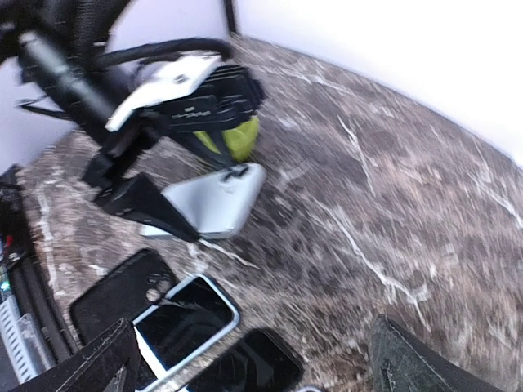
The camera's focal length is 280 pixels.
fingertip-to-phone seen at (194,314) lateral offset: 7 centimeters to the left
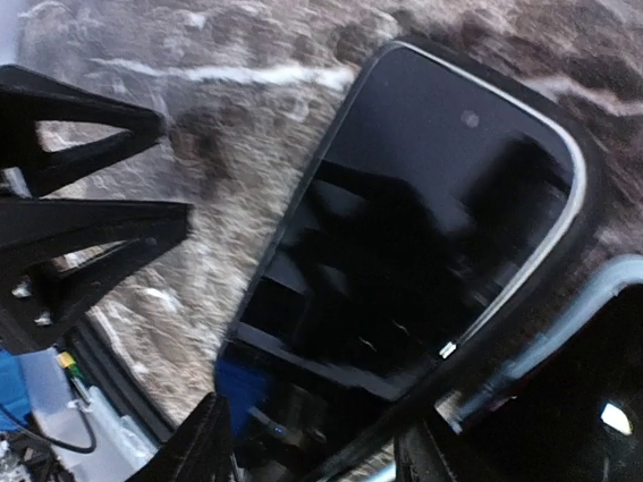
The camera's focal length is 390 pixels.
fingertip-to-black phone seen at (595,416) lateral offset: 7 centimeters to the right
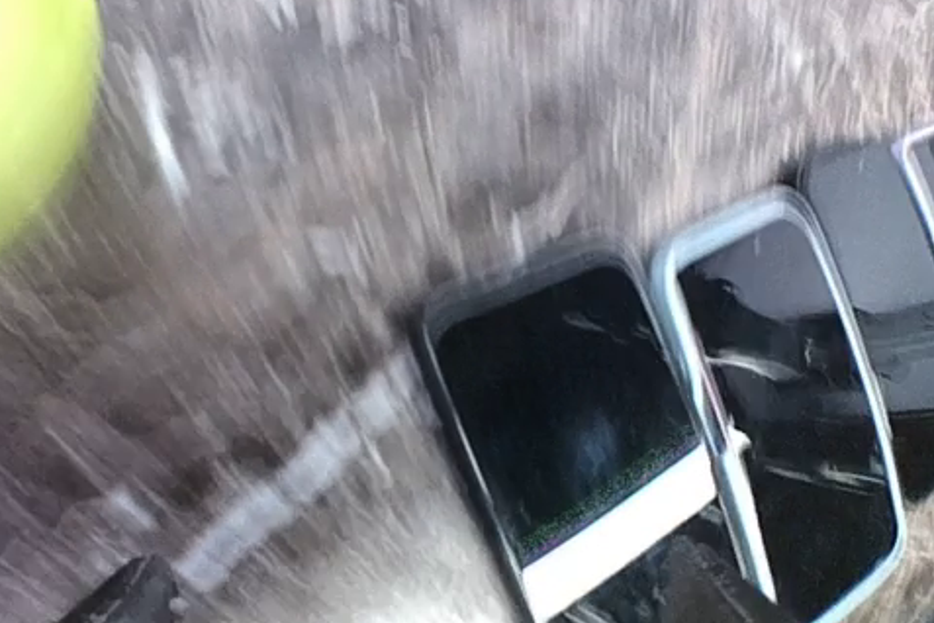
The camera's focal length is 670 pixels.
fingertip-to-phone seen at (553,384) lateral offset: 4 centimeters to the right
